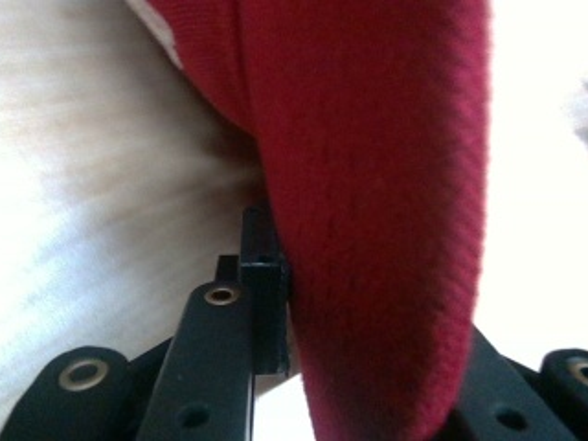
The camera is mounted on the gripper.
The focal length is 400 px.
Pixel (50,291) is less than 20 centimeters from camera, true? Yep.
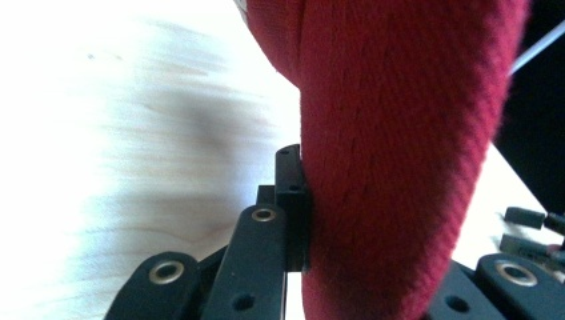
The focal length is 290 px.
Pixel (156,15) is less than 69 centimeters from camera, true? Yep.
